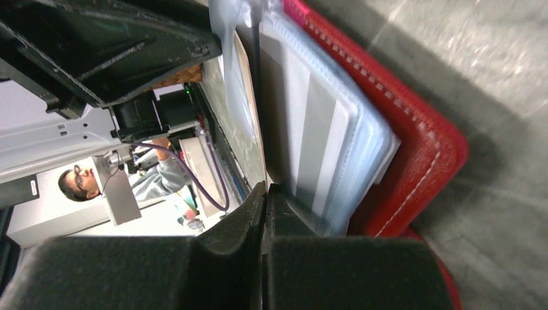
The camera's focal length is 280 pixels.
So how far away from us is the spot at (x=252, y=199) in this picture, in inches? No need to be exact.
Around 5 in.
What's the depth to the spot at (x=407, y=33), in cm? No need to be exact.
About 7 cm from the camera.
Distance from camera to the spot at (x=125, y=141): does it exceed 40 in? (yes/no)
no
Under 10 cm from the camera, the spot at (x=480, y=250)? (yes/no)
yes
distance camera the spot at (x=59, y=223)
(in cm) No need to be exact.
Maybe 291 cm.
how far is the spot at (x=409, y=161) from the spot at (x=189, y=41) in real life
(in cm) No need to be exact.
Just about 14 cm.
